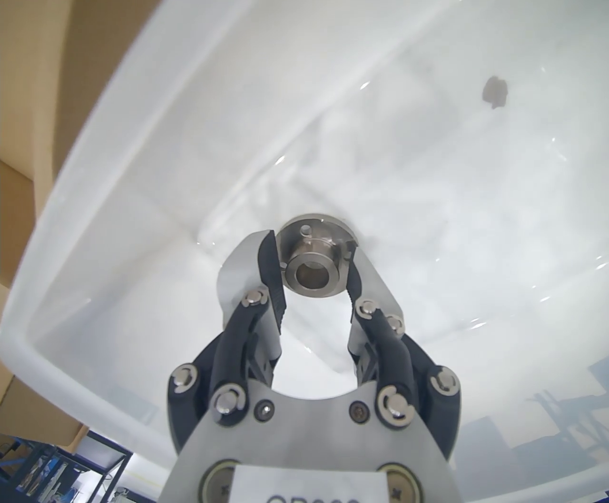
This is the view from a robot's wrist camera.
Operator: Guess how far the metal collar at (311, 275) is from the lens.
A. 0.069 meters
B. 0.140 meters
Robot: B
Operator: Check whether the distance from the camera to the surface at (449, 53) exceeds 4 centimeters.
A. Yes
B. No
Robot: A
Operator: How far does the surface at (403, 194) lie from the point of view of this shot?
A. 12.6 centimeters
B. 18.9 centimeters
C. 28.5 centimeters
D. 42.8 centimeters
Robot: A
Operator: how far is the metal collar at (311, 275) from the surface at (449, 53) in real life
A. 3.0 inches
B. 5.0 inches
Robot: B
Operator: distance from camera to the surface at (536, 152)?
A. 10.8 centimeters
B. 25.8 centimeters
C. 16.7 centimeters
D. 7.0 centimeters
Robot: A
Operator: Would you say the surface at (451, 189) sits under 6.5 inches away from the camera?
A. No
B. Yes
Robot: B
